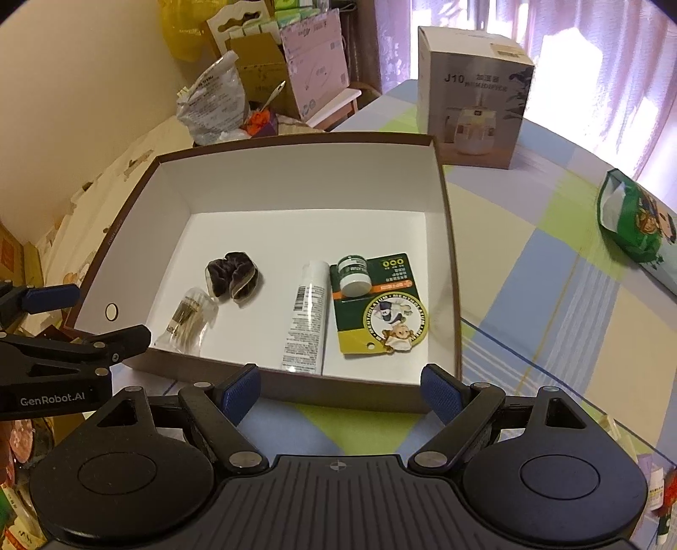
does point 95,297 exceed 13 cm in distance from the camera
Yep.

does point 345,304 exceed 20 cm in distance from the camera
Yep.

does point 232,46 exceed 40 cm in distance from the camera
Yep.

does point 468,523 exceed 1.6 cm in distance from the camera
Yep.

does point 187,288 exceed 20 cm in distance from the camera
Yep.

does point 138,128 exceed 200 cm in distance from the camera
Nope.

